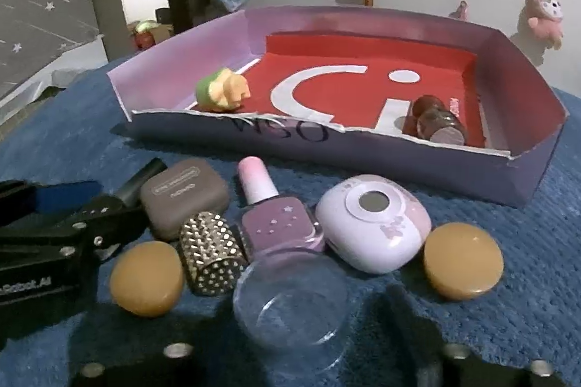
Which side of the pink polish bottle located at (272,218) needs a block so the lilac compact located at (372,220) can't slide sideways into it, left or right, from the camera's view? right
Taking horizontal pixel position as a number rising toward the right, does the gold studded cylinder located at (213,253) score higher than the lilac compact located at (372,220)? no
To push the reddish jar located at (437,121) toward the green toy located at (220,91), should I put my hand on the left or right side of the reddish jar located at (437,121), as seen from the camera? right
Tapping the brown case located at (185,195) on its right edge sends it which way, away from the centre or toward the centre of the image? away from the centre
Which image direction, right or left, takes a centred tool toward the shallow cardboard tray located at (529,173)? right
